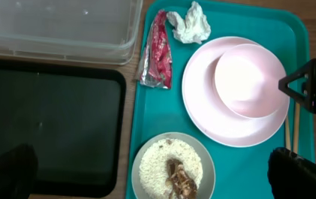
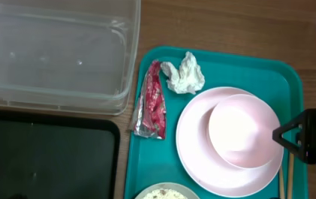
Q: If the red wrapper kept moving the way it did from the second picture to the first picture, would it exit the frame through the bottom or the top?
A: the top
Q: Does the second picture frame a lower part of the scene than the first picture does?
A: no
